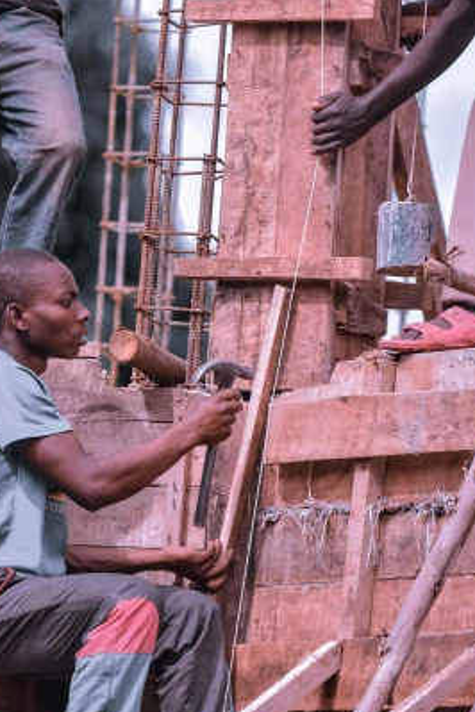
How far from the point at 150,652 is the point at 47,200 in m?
3.95

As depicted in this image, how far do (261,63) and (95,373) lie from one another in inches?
65.4

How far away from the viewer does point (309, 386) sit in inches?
685

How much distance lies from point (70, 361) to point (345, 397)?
170 cm

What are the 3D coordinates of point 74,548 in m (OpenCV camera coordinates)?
(-0.53, 0.63, 16.42)

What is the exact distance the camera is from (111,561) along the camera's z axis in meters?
16.0

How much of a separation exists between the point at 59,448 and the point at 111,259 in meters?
33.3

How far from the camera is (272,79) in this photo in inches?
718

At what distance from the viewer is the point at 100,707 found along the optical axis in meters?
14.7

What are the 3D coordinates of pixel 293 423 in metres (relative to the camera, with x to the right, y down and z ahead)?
(0.18, 0.22, 16.18)

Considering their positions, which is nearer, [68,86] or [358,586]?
[358,586]

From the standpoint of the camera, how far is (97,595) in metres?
14.8

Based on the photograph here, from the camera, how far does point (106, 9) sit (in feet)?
168

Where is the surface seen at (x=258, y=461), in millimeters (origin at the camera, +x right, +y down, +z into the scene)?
(67, 345, 16464)

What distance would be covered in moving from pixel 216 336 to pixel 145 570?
221 centimetres

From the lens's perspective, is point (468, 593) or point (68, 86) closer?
point (468, 593)

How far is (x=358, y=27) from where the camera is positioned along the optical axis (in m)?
18.4

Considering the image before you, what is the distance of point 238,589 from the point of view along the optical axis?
1630 cm

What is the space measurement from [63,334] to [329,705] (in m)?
1.48

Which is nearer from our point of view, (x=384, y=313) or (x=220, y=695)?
(x=220, y=695)

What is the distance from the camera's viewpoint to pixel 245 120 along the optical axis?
719 inches
